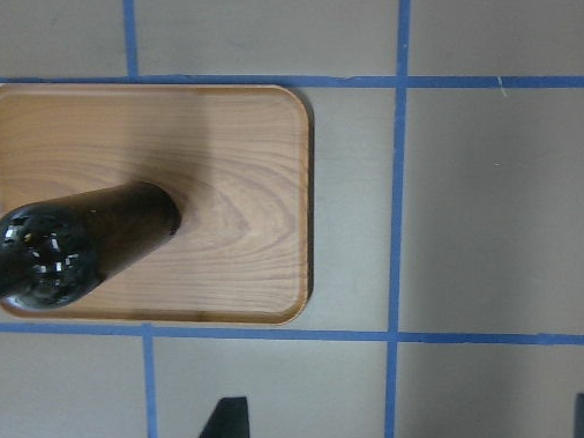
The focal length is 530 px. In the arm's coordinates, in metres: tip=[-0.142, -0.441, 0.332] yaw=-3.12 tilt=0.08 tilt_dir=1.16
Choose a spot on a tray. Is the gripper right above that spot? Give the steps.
Tray: pixel (226, 148)
Going straight down, the gripper lands at: (392, 215)
Gap right in the image ≈ -0.149 m
Gap up in the image ≈ 0.062 m
Image right, in the arm's axes = (cos(yaw), sin(yaw)) = (cos(-3.12), sin(-3.12)) = (-1.000, -0.022)
Image up, in the arm's axes = (-sin(yaw), cos(yaw)) = (0.022, -1.000)
Move = gap right · image right + gap up · image up = -0.149 · (-1.000, -0.022) + 0.062 · (0.022, -1.000) = (0.150, -0.059) m
New position = tip + move = (-0.142, -0.441) + (0.150, -0.059) = (0.008, -0.500) m
Distance to move = √(0.150² + (-0.059)²) = 0.161 m
Lined up (within 0.02 m)? 0.161 ≥ 0.02, so no
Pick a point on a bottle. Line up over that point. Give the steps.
Bottle: pixel (59, 246)
Going straight down, the gripper lands at: (392, 215)
Gap right in the image ≈ -0.208 m
Gap up in the image ≈ 0.010 m (measured parallel to the ground, though from here the point appears below the landing spot)
Image right, in the arm's axes = (cos(yaw), sin(yaw)) = (cos(-3.12), sin(-3.12)) = (-1.000, -0.022)
Image up, in the arm's axes = (-sin(yaw), cos(yaw)) = (0.022, -1.000)
Move = gap right · image right + gap up · image up = -0.208 · (-1.000, -0.022) + 0.010 · (0.022, -1.000) = (0.208, -0.005) m
New position = tip + move = (-0.142, -0.441) + (0.208, -0.005) = (0.066, -0.446) m
Distance to move = √(0.208² + (-0.005)²) = 0.208 m
Lined up to begin with (within 0.02 m)? 0.208 ≥ 0.02, so no
